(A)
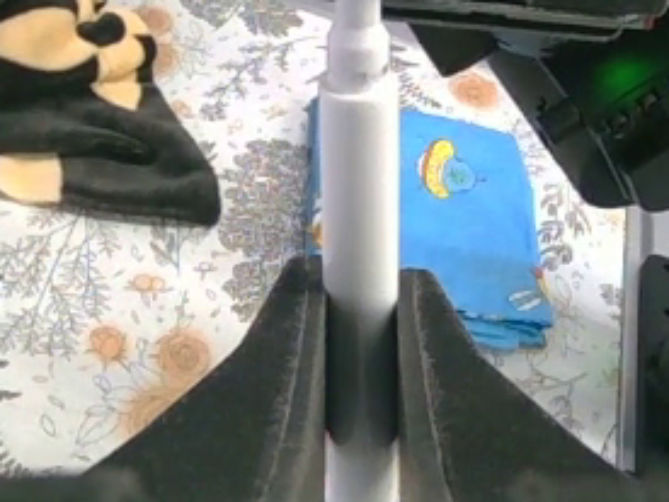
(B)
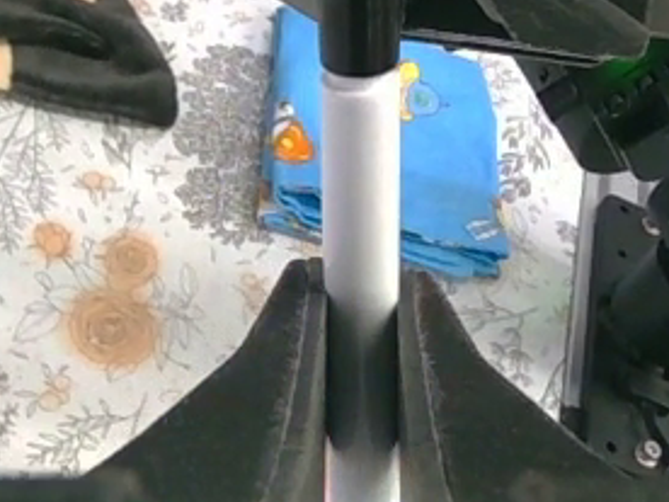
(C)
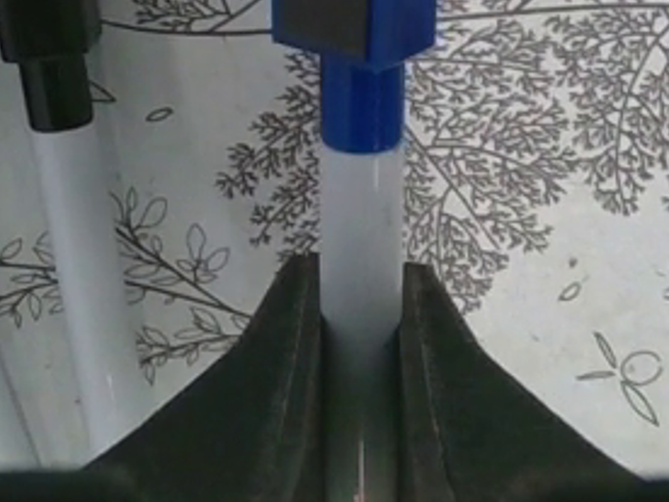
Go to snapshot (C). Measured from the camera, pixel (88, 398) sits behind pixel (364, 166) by 5.6 centimeters.
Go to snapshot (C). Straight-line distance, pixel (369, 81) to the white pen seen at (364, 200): 1.3 centimeters.
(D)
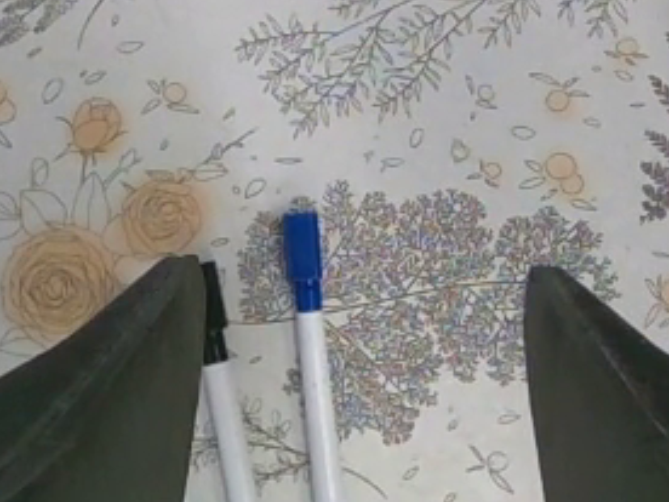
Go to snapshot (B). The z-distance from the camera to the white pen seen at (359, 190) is 11.8 centimeters.
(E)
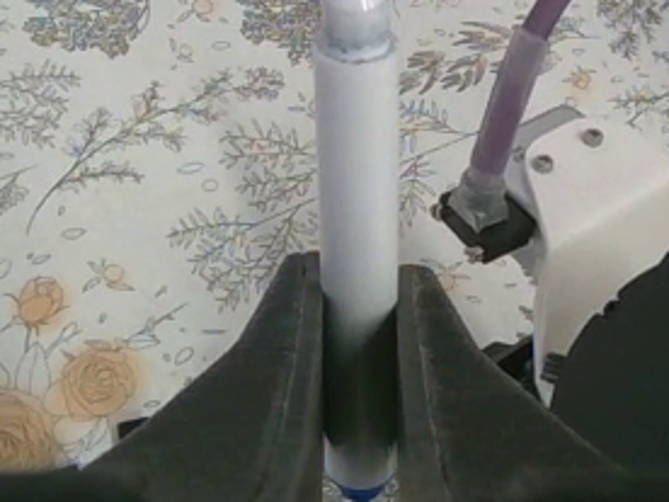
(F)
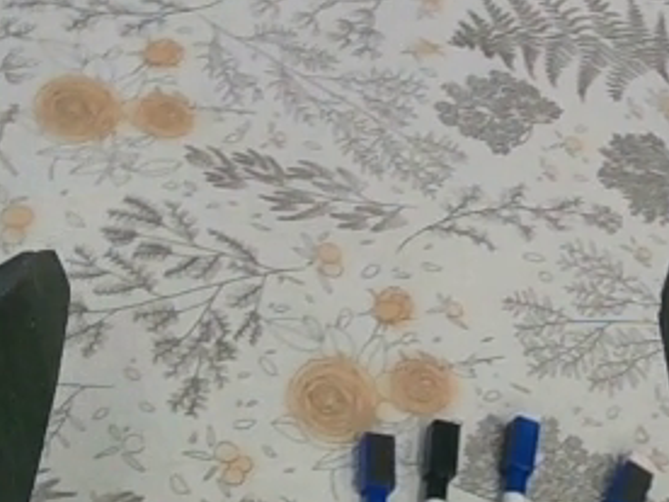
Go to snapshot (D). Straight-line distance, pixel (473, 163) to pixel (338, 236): 5.5 centimeters.
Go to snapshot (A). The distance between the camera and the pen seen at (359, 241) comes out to 12.1 centimeters.
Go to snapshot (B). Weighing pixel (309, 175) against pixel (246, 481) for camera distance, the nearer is pixel (246, 481).
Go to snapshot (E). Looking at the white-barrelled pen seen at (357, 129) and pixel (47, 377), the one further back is pixel (47, 377).
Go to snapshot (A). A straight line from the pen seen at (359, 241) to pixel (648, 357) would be 53.0 centimeters long.
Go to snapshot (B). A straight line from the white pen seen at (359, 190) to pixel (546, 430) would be 4.0 centimeters long.
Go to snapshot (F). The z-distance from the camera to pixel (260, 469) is 42.8 centimeters.
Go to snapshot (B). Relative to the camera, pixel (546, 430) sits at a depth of 8.8 centimeters.
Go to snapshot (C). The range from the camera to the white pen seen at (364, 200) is 10.8 centimeters.
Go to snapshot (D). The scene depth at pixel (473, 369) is 36.2 centimeters.
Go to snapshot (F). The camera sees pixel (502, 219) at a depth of 52.3 centimeters.
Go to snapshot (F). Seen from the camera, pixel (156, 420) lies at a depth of 42.7 centimeters.
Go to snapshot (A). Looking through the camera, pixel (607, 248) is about 68.7 centimeters away.
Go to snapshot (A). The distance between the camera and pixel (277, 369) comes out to 10.2 centimeters.
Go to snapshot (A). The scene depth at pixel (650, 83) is 27.8 centimeters.
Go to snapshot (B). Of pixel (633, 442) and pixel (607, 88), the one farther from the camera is pixel (633, 442).
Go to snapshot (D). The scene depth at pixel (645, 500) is 8.1 centimeters.
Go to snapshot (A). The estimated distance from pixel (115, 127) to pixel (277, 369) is 54.4 centimeters.
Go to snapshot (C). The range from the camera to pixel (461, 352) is 10.7 centimeters.
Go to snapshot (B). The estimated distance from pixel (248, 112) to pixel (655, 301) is 25.8 centimeters.
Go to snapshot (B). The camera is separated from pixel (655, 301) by 57.0 centimeters.
